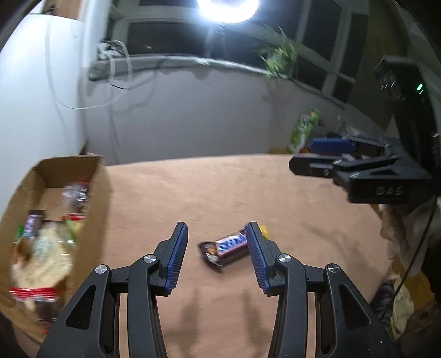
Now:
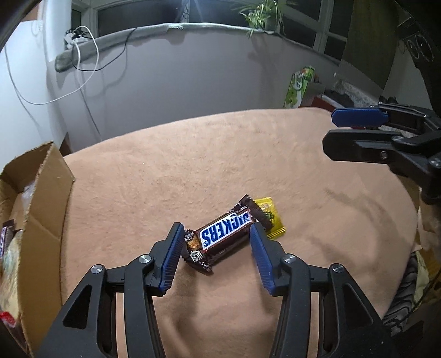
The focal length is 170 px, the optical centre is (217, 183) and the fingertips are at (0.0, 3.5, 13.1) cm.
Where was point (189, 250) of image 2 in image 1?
[208, 254]
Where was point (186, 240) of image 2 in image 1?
[207, 248]
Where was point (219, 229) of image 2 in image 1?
[230, 242]
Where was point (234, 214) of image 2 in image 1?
[240, 234]
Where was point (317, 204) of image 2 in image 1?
[299, 234]
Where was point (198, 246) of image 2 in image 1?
[215, 252]
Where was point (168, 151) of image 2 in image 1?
[193, 183]
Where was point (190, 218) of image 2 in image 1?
[209, 234]
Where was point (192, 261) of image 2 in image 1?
[210, 262]
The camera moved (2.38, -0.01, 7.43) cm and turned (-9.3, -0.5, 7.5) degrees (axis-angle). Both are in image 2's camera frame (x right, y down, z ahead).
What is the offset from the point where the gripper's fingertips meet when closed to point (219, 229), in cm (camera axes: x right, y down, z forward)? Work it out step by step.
Match in image 1: (230, 242)
Lens distortion: too large to triangulate
Depth by eye ≈ 13.4 cm
Right of the camera ≈ 0.2 cm
Down from the camera ≈ 3.8 cm
From the fingertips = (right, down, depth) - fingertips = (0.2, 3.8, 13.4) - (0.0, 3.5, 13.1) = (0.2, 0.3, 0.3) cm
If I closed now, would that point be between the fingertips? yes
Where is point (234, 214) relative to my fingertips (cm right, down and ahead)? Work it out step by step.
Match in image 1: (240, 234)
Lens distortion: too large to triangulate
Depth by eye ≈ 14.4 cm
Right of the camera = (x - centre x) · depth / focal length = (234 - 217) · 14.4 / 170 = 1.4 cm
Down from the camera = (y - centre y) · depth / focal length = (214 - 183) · 14.4 / 170 = 2.6 cm
From the fingertips = (right, down, depth) - fingertips = (1.4, 2.6, 14.4) - (0.0, 3.5, 13.1) = (1.4, -0.9, 1.3) cm
If I closed now, would that point be between the fingertips? maybe
